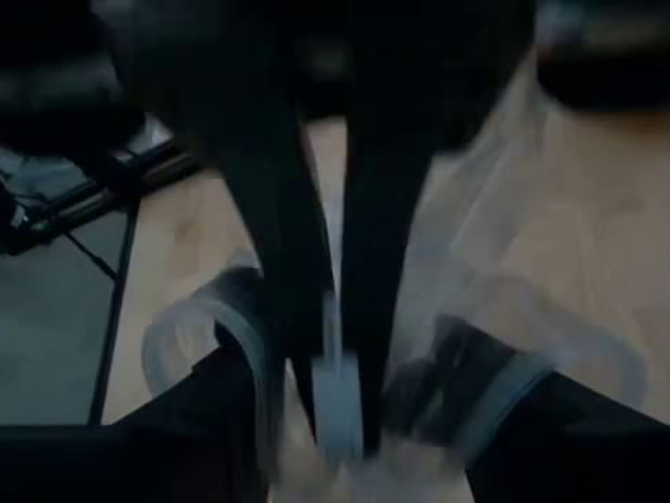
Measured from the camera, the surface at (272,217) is 7.9 cm away.
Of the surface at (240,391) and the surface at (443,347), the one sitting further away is the surface at (443,347).
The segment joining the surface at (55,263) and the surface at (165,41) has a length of 223.7 cm.
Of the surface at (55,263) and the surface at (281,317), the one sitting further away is the surface at (55,263).
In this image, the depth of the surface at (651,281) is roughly 32.5 cm.
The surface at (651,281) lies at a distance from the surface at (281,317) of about 33.7 cm.
